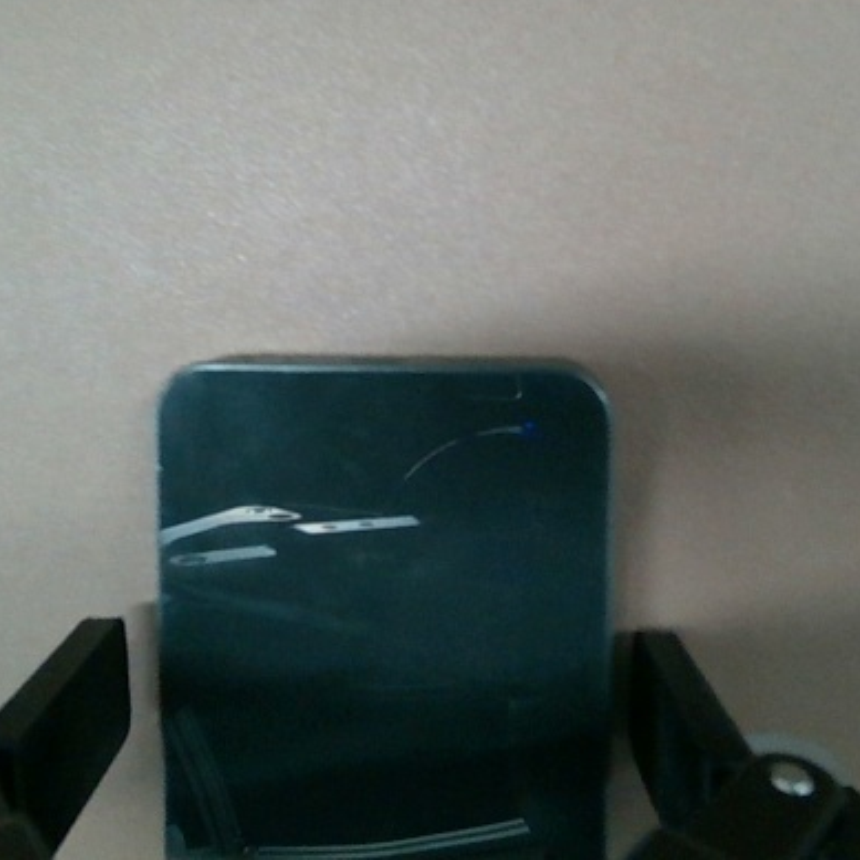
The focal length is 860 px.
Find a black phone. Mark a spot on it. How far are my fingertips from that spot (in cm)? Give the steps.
Where the fingertips would meet: at (387, 644), depth ≈ 16.4 cm
Black phone: at (385, 529), depth ≈ 13.2 cm
Forward = object depth - fingertip depth = 13.2 - 16.4 = -3.2 cm
Right of the fingertips ≈ 0.2 cm
Down from the fingertips ≈ -2.9 cm
Total distance = √(forward² + right² + down²) = √((-3.2)² + 0.2² + (-2.9)²) = 4.3 cm
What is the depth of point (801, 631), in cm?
13.7
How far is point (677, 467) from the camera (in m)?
0.139
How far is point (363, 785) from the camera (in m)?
0.134
